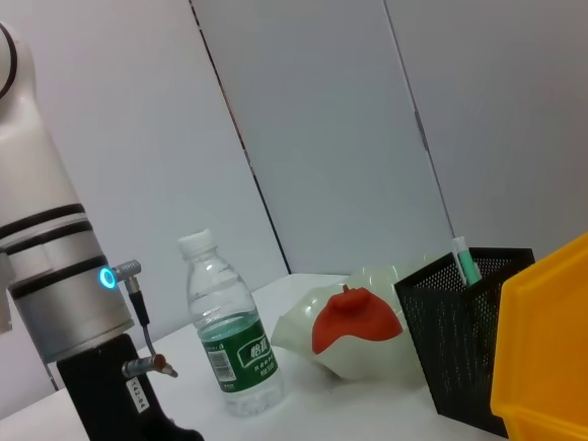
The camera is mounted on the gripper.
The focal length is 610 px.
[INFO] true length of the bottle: 18 cm
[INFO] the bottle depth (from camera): 56 cm
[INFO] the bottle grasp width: 6 cm
